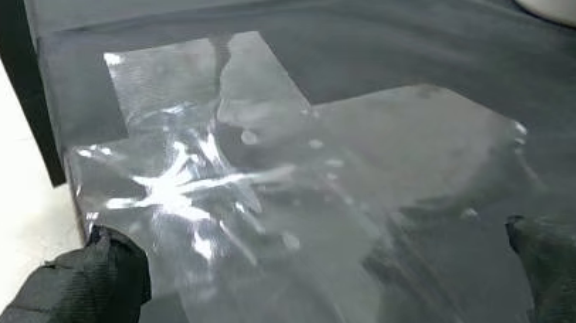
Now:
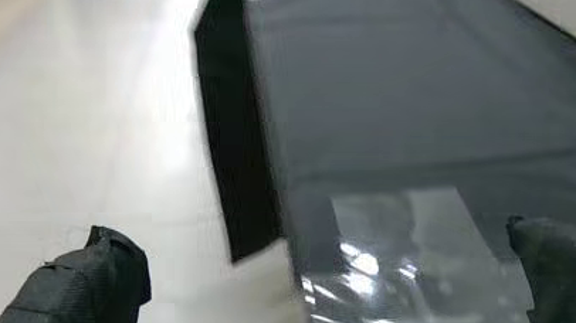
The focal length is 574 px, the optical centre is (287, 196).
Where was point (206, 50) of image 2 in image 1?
out of view
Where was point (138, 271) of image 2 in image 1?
on the gripper
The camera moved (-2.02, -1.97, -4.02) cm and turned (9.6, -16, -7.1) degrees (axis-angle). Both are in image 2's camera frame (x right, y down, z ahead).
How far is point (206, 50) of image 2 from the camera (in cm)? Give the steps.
In image 1: out of view, so can't triangulate
Estimated depth ≈ 75.9 cm
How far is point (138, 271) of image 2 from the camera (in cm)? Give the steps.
In image 1: it moves with the camera, so can't triangulate
Estimated depth ≈ 10.0 cm
